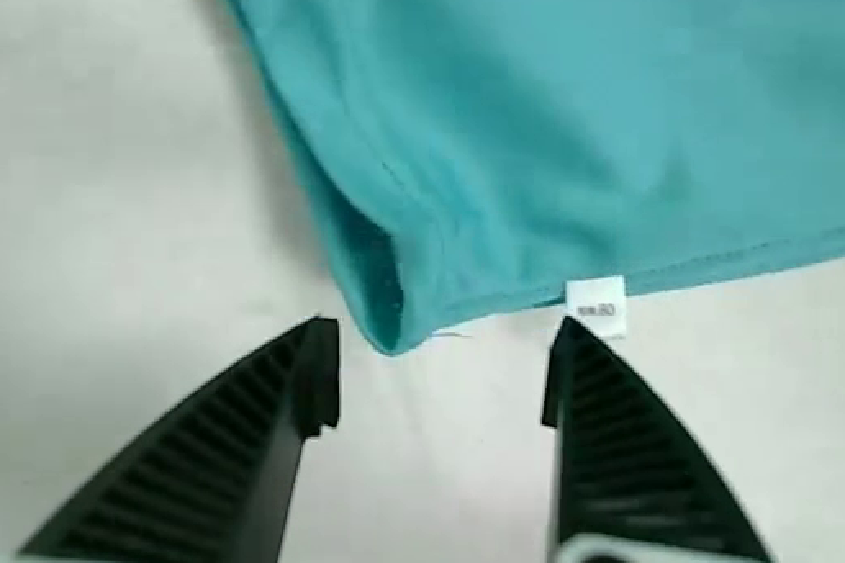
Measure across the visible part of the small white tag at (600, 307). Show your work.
Physical size ≈ 1.6 cm
Edge pixels: (565, 307), (626, 307)
Apparent size = 626 − 565 = 61 px
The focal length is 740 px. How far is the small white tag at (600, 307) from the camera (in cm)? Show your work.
Distance = focal length × physical size ÷ apparent size = 740 × 1.6 ÷ 61 = 19.4 cm
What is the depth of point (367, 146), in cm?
17.1
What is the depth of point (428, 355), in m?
0.198
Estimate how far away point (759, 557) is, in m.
0.078
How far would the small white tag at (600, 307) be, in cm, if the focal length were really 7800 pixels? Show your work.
Distance = focal length × physical size ÷ apparent size = 7800 × 1.6 ÷ 61 = 204.6 cm
